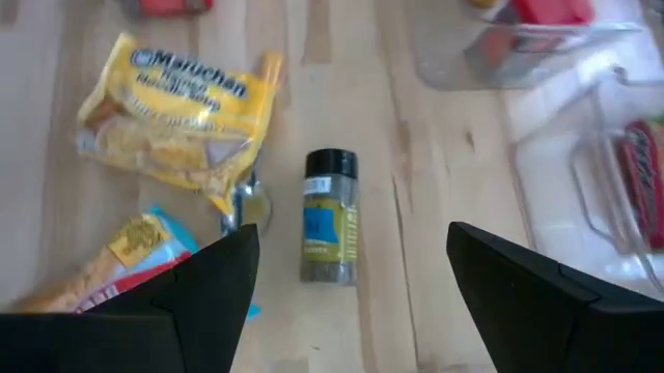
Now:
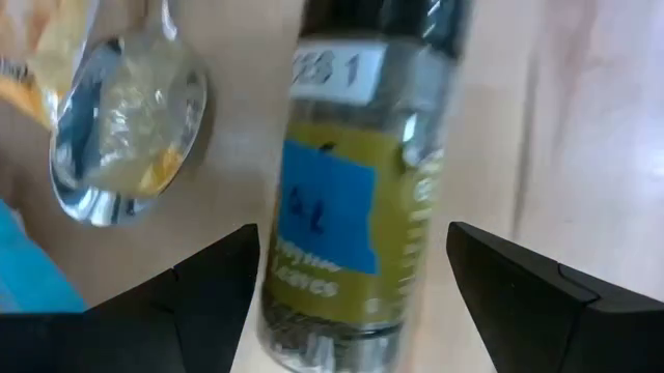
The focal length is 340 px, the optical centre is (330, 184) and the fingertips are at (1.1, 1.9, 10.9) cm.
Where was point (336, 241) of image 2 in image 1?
[324, 233]
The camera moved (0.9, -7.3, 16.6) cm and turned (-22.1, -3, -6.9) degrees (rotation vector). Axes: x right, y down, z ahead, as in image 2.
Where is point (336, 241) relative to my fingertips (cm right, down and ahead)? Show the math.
Same point in image 1: (324, 233)
Lens distortion: small
Without the rotation = (324, 233) rotated by (22.1, 3, 6.9) degrees = (344, 100)
Disparity in y = 100 - 241 = -141 px
Pixels from centre = 100 - 184 = -84 px
Depth = (focal length × move down - pixels from centre × move ahead) / disparity = (340 × (-7.3) - (-84) × 16.6) / (-141) = (-2482 - (-1394.4)) / (-141) = -1087.6 / (-141) = 7.7 cm
Right of the camera = (x - centre x) × depth / focal length = (336 - 330) × 7.7 / 340 = 0.1 cm
Down from the camera = (y - centre y) × depth / focal length = (241 - 184) × 7.7 / 340 = 1.3 cm
Offset = (right, down, depth) - fingertips = (0.1, 1.3, 7.7) - (1.1, 1.9, 10.9) = (-1.0, -0.6, -3.2) cm
Between the fingers? maybe
